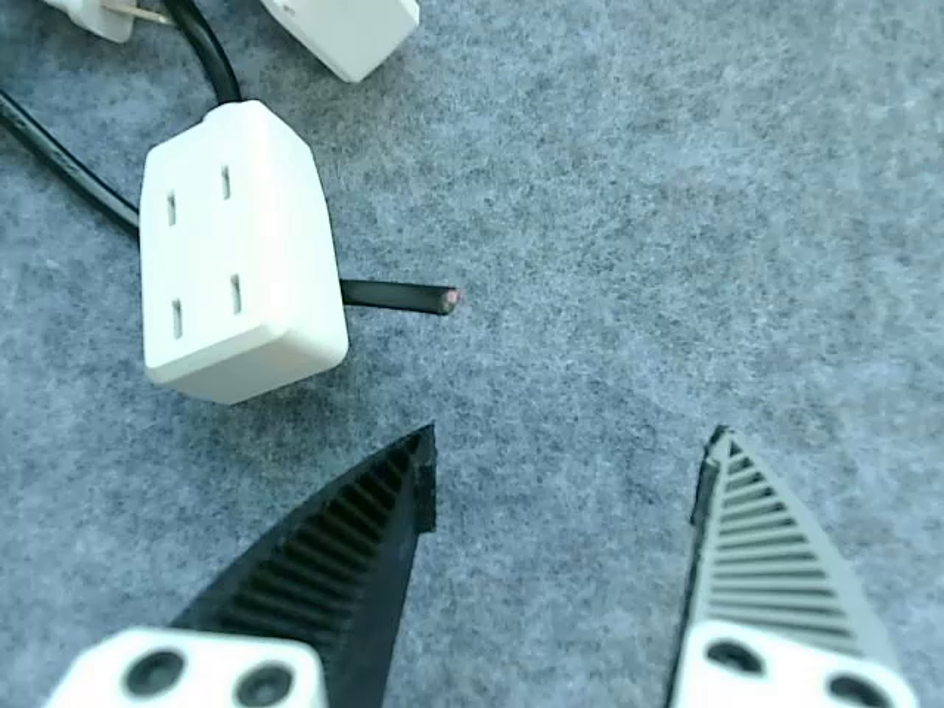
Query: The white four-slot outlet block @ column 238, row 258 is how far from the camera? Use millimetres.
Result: 100mm
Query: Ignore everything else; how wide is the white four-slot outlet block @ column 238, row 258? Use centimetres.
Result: 3.0cm
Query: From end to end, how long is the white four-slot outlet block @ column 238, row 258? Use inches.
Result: 1.8in
